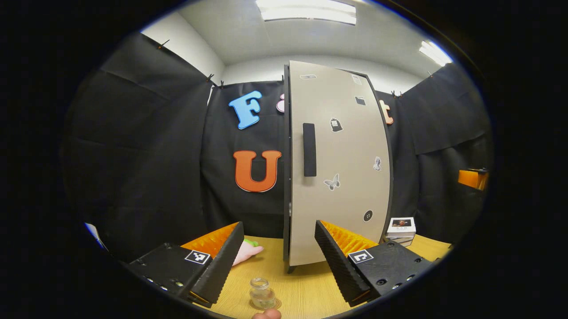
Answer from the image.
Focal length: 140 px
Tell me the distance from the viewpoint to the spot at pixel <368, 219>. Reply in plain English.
The range from the camera to the spot at pixel <368, 219> is 40.3 cm.
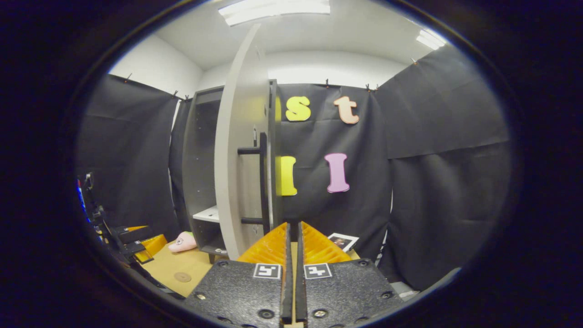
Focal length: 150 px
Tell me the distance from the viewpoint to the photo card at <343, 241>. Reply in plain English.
The range from the camera to the photo card at <343, 241> is 58.6 cm.
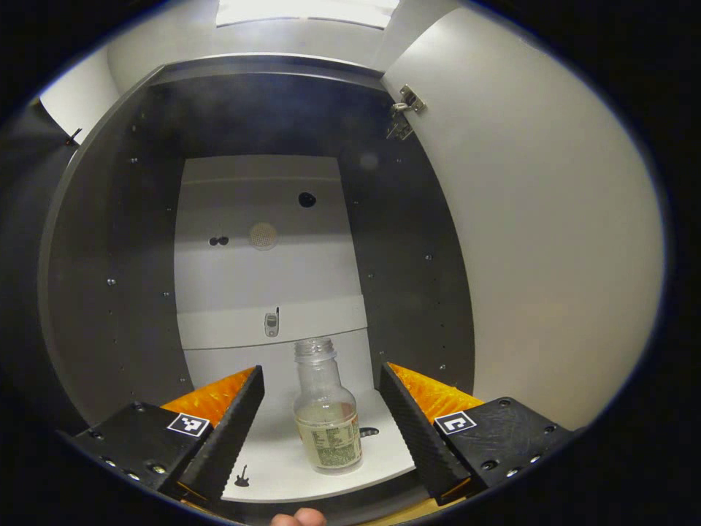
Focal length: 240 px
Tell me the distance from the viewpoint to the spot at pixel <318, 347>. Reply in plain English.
The range from the camera to the spot at pixel <318, 347> is 19.4 cm.
